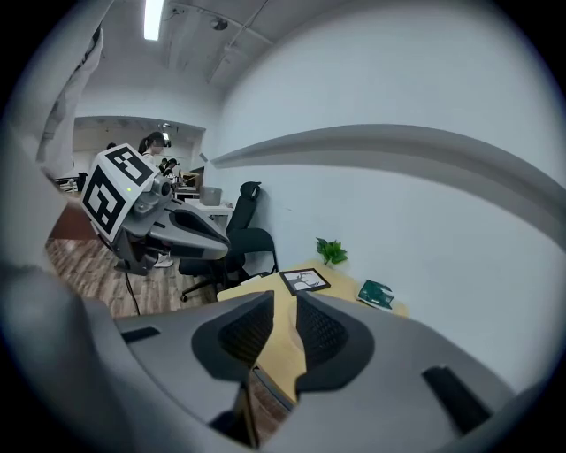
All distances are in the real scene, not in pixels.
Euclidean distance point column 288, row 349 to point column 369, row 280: 447 mm
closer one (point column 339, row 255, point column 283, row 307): point column 283, row 307
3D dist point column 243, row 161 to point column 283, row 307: 1689 mm
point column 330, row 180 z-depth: 761 mm
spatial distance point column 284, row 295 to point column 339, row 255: 386 mm
